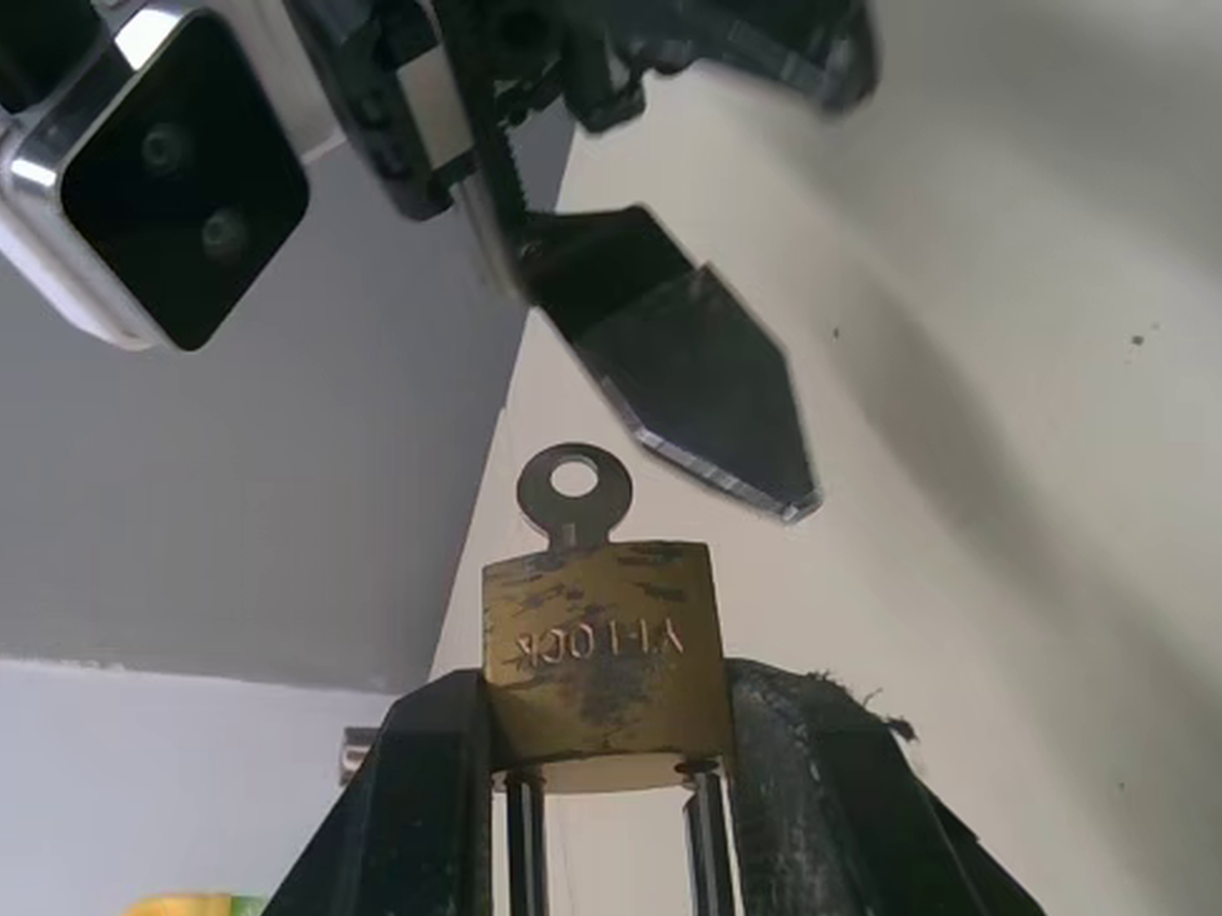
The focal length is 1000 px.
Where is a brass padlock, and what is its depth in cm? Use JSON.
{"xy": [603, 638], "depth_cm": 9.9}
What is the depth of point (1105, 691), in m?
0.153
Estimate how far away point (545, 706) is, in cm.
9.6
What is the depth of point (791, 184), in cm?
28.0
